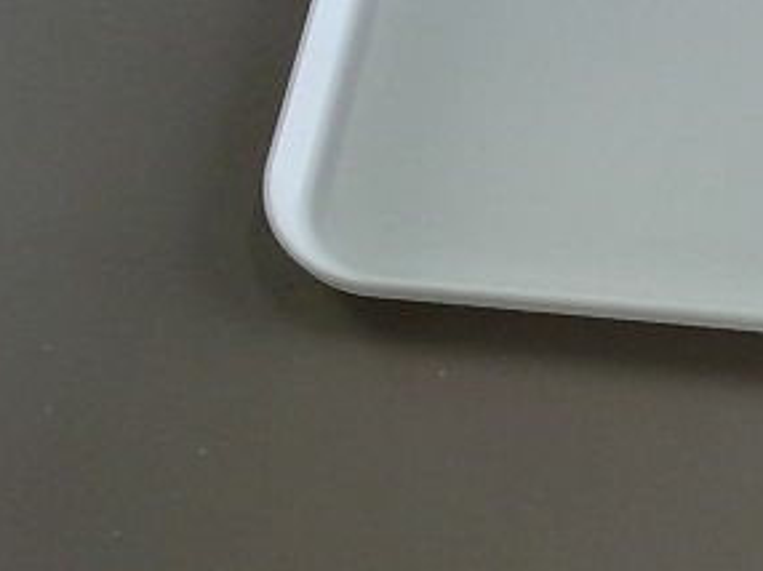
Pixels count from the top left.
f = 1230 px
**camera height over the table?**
roughly 28.2 cm

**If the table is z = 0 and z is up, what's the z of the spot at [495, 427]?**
roughly 0.0 cm

